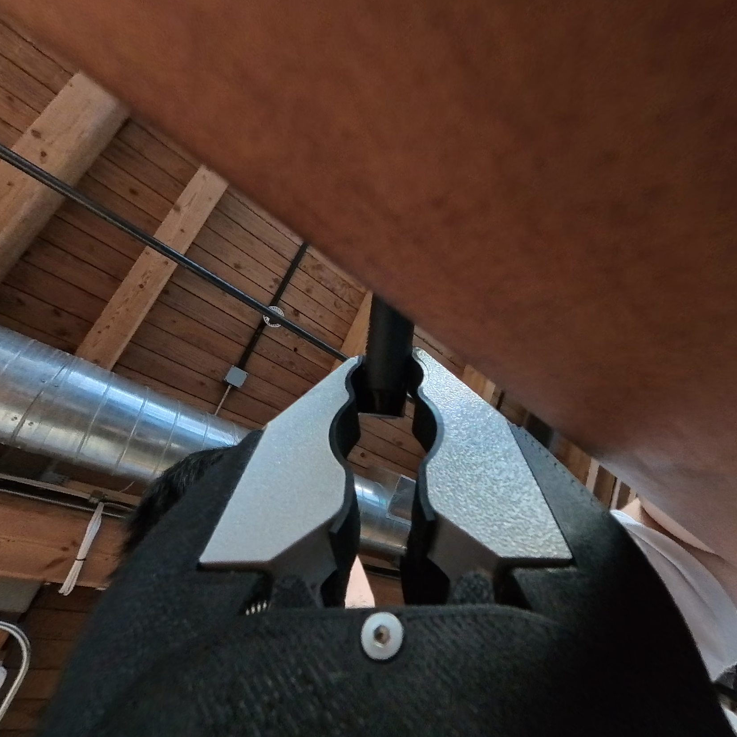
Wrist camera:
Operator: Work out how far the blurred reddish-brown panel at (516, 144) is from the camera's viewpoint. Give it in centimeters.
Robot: The camera is 2.1 centimeters from the blurred reddish-brown panel at (516, 144).
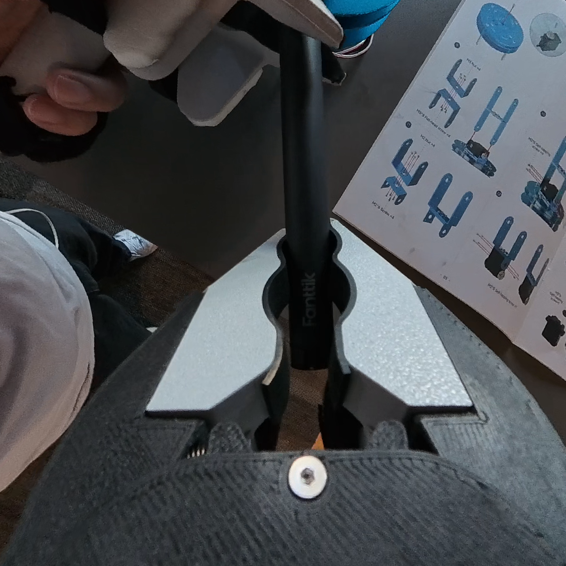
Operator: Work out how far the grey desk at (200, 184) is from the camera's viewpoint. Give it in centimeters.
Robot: The camera is 21.0 centimeters from the grey desk at (200, 184).
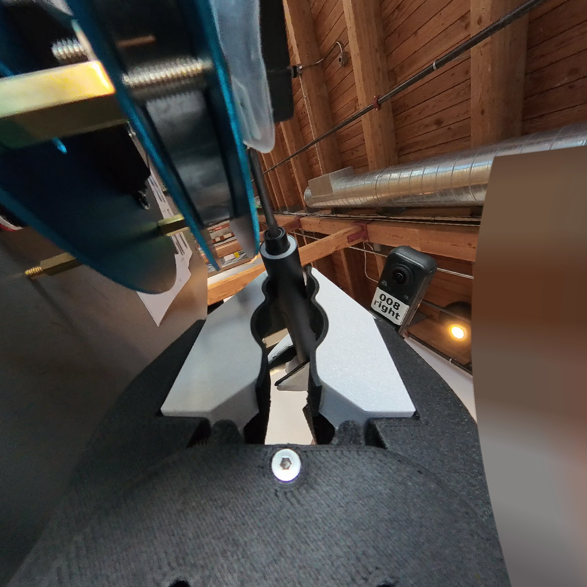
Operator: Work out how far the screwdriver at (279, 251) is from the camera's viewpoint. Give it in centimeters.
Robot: The camera is 10.4 centimeters from the screwdriver at (279, 251).
